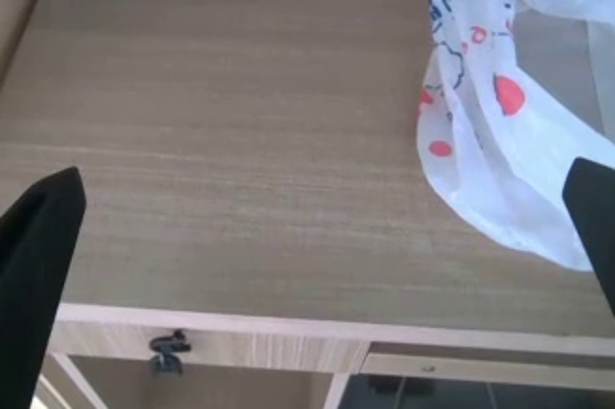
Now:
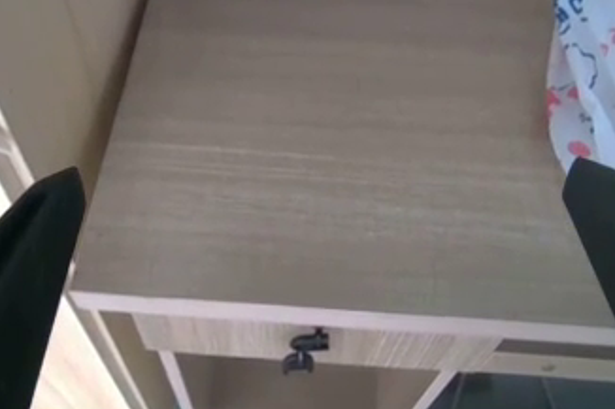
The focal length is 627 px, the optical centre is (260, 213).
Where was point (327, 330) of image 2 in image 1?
[186, 332]
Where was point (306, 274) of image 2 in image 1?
[156, 275]
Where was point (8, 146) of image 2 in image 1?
out of view
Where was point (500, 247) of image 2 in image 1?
[358, 248]
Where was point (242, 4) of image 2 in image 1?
[132, 4]
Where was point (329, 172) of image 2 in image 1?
[194, 172]
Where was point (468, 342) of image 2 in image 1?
[338, 344]
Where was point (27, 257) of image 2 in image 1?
on the gripper
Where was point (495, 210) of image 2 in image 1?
[358, 210]
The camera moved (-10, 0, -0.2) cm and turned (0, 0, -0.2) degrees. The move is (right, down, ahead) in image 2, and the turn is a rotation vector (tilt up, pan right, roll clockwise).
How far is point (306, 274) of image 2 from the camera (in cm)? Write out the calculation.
Match in image 1: (156, 275)
Lens distortion: small
Corrected for the turn = (156, 275) rotated by (0, 0, 0.2) degrees = (156, 275)
Shift in x = 156 - 306 = -150 px
Pixels from centre = 156 - 260 = -104 px
Depth = (focal length * move right - pixels from centre * move ahead) / shift = (627 * (-10) - (-104) * (-0.2)) / (-150) = (-6270 - 20.8) / (-150) = -6290.8 / (-150) = 41.9 cm
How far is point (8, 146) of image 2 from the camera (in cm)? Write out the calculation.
Match in image 1: out of view, so can't triangulate
Estimated depth ≈ 37.0 cm
